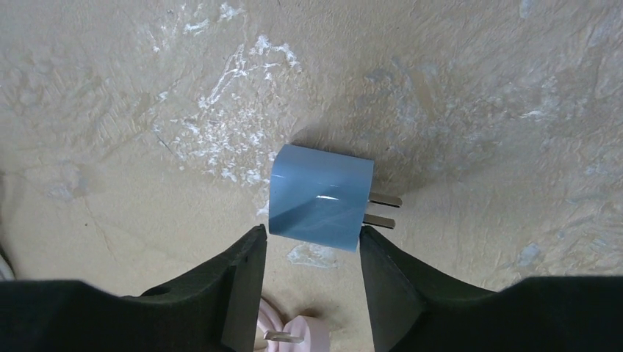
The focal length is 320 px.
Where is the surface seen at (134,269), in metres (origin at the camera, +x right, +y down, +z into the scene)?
(-0.137, 0.066, 0.236)

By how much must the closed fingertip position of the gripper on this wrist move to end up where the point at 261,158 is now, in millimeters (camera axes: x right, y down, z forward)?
(-26, -37, 13)

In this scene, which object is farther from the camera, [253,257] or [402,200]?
[402,200]

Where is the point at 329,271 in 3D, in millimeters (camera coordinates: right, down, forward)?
(7, 55, 194)

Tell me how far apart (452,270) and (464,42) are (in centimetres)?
11.6

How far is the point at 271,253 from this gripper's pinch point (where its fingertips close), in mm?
58

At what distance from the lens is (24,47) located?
15.7 centimetres

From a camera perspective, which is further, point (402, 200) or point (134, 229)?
point (134, 229)

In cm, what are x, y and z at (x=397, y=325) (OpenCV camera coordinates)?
(2.0, 3.7, 8.1)

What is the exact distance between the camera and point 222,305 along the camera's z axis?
7.7cm

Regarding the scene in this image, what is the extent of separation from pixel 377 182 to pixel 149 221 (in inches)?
5.85

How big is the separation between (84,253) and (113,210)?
6.4 cm

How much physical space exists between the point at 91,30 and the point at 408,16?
0.140 metres

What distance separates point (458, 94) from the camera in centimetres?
12.6

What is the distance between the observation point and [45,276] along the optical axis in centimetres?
26.9

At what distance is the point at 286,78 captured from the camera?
13.7cm

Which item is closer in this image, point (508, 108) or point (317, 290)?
point (508, 108)

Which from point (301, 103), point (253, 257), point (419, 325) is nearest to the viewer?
point (419, 325)

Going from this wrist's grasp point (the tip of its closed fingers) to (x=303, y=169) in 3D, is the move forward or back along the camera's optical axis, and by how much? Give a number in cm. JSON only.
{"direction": "back", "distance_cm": 2.1}

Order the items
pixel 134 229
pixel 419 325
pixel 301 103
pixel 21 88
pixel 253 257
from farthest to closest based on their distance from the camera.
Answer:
pixel 134 229 > pixel 21 88 > pixel 301 103 > pixel 253 257 > pixel 419 325

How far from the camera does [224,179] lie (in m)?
0.173

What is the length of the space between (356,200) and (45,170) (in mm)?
204

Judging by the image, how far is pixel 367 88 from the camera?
13.2cm

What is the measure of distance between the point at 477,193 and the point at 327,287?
0.107 metres

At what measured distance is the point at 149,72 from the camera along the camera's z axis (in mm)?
150

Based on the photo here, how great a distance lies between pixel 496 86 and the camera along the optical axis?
0.121m

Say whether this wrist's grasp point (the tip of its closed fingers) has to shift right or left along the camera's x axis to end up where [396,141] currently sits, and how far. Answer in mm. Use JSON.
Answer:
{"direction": "right", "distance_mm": 37}
